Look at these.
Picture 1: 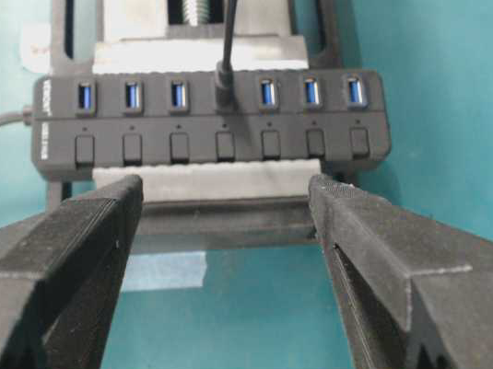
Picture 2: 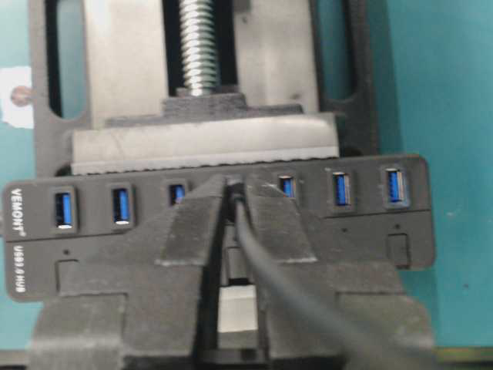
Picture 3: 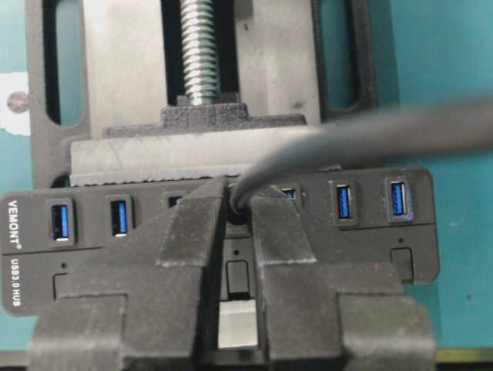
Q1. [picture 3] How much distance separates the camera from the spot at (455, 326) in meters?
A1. 0.248 meters

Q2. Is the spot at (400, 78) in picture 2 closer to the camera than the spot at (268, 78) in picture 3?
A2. no

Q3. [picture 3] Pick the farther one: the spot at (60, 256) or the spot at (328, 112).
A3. the spot at (328, 112)

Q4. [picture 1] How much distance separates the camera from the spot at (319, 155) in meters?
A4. 0.278 meters

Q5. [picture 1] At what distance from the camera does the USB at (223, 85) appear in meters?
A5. 0.263 meters

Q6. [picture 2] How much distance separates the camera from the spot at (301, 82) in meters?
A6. 0.215 meters

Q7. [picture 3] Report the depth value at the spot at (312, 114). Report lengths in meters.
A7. 0.198 meters

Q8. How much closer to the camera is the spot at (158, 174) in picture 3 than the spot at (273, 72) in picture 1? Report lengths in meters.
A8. 0.106 meters

